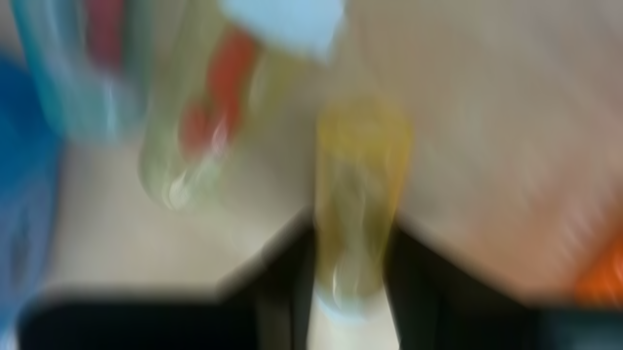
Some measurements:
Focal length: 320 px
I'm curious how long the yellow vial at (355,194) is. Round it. Roughly 0.07 metres.
